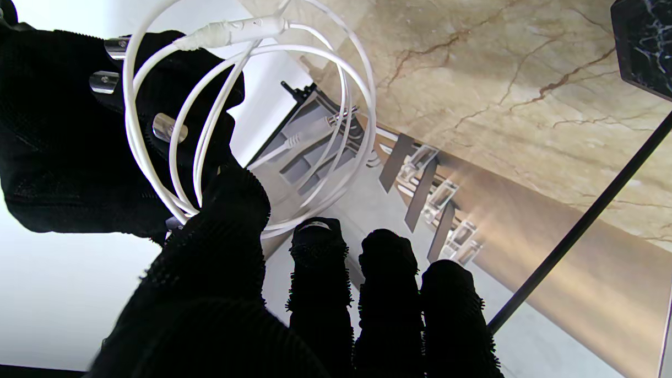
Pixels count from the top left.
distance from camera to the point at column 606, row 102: 0.223 metres.
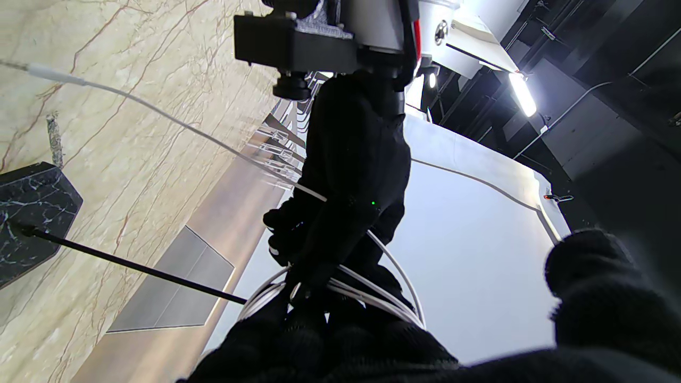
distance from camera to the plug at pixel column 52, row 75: 0.198 metres.
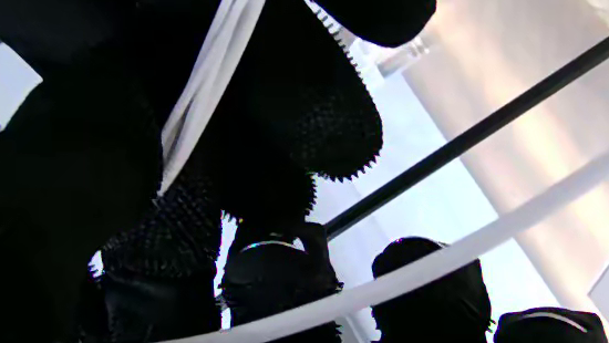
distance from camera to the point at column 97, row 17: 0.090 metres.
